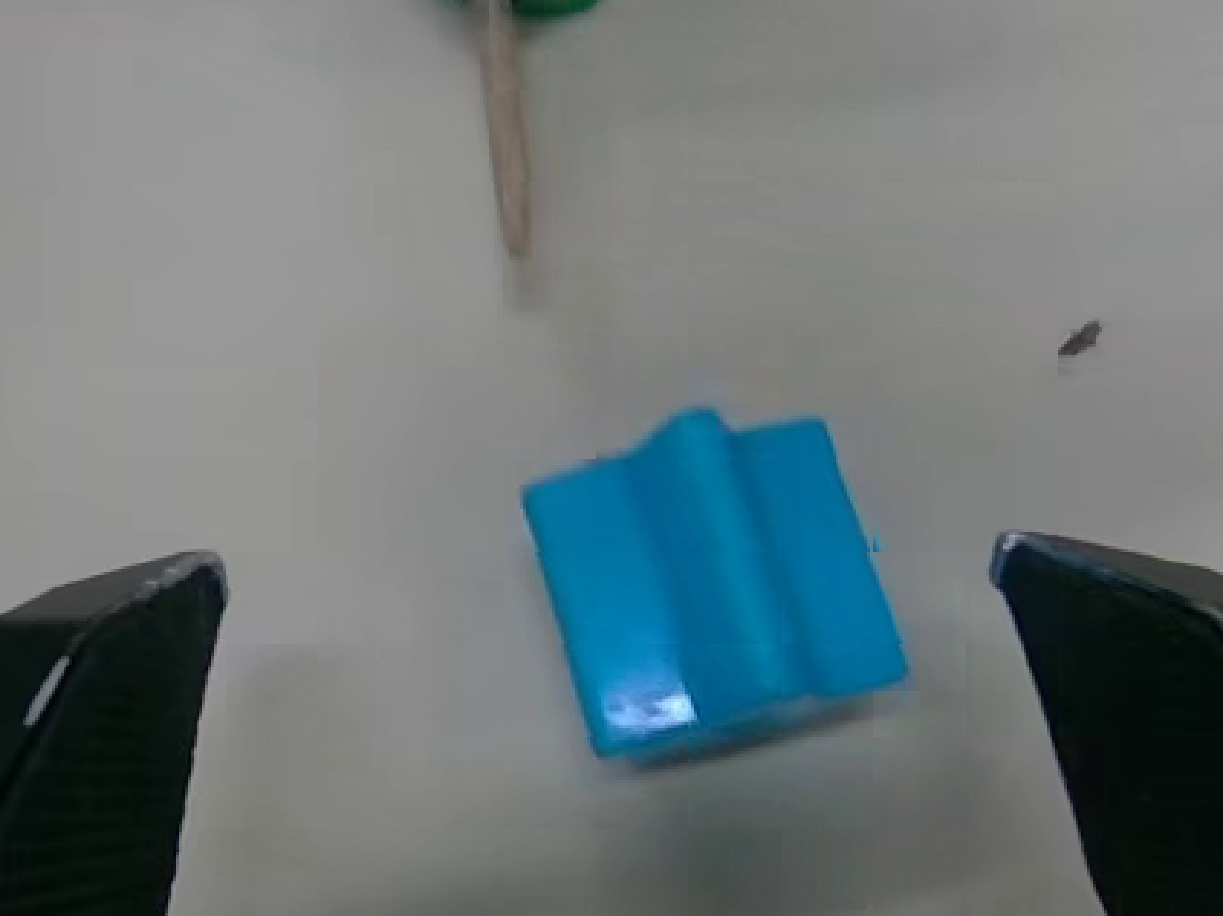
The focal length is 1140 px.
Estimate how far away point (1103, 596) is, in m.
0.09
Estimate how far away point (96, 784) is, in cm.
7.1
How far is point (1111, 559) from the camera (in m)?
0.09
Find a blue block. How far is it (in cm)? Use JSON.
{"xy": [718, 599], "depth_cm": 10.7}
